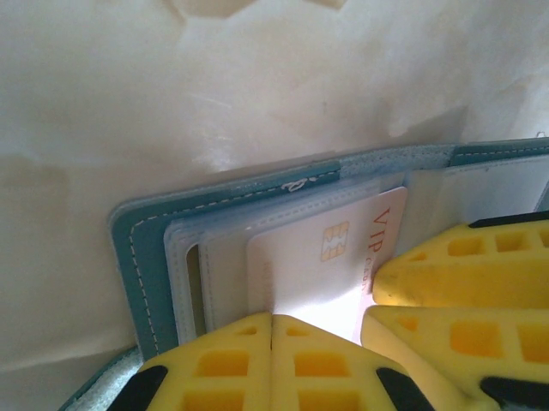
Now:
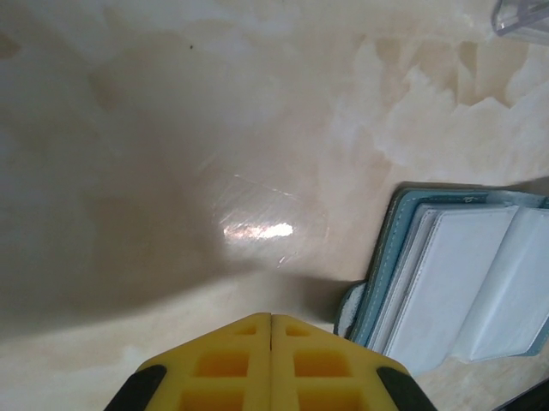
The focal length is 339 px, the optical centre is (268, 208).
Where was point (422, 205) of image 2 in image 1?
[173, 224]
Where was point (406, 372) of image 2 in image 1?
on the gripper
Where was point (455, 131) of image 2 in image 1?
[209, 74]
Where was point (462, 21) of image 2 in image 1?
out of view
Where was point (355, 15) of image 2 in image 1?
out of view
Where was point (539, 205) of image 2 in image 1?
[447, 163]
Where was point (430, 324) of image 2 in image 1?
hidden
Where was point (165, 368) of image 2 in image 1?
on the gripper
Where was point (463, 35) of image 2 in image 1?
out of view
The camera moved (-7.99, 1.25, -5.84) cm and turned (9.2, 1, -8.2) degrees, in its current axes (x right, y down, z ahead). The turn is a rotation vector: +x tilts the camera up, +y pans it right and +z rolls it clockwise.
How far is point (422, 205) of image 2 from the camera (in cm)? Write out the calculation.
In image 1: (173, 224)
Lens distortion: small
Corrected for the turn = (173, 224) rotated by (-9.2, -1, 8.2) degrees = (160, 265)
Parallax in x = 160 − 422 = -262 px
Pixels from centre = 160 − 268 = -108 px
Depth = (focal length × move right − pixels from centre × move ahead) ÷ parallax = (339 × (-7.99) − (-108) × (-5.84)) ÷ (-262) = (-2708.61 − 630.72) ÷ (-262) = -3339.33 ÷ (-262) = 12.7 cm
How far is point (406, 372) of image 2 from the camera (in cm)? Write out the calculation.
In image 1: it moves with the camera, so can't triangulate
Estimated depth ≈ 6.3 cm
